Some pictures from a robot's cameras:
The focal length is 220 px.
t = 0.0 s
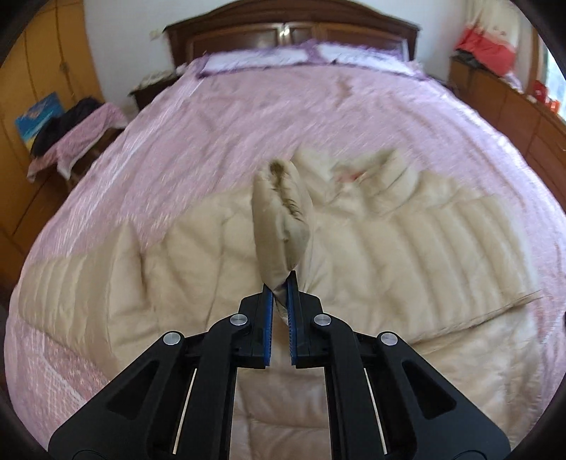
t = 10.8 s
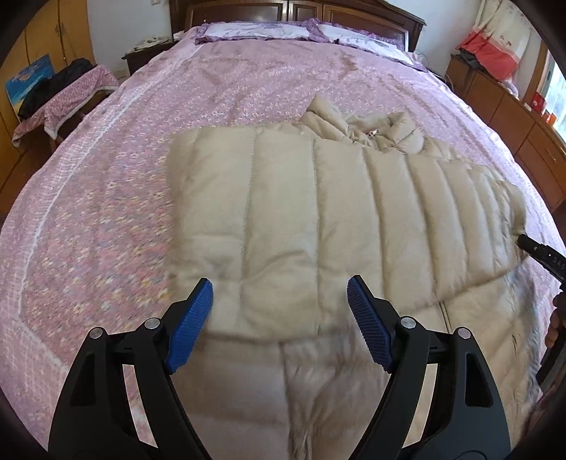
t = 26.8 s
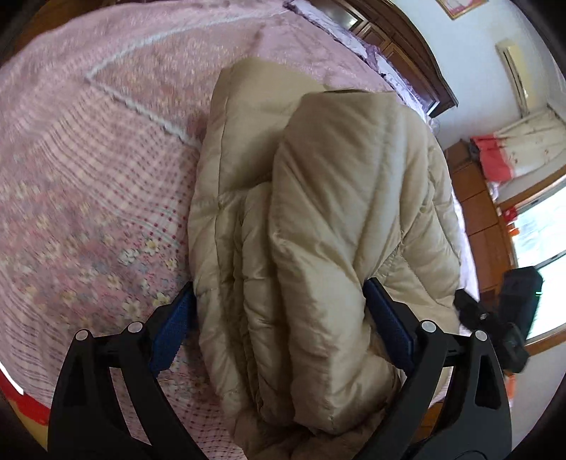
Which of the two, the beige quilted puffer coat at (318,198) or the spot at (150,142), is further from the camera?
the spot at (150,142)
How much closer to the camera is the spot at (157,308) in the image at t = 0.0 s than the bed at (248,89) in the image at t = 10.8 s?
8.1 inches
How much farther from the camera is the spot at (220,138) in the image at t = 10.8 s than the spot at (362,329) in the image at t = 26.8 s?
3.0 inches
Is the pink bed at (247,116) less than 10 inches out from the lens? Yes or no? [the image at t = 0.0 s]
no
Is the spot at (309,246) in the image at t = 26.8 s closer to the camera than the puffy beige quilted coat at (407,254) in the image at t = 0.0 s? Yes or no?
yes
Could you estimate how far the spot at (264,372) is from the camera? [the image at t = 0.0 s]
roughly 5.5 inches
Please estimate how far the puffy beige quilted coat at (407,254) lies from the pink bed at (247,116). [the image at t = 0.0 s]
roughly 18.1 inches
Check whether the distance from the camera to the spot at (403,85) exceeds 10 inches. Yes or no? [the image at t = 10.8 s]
yes
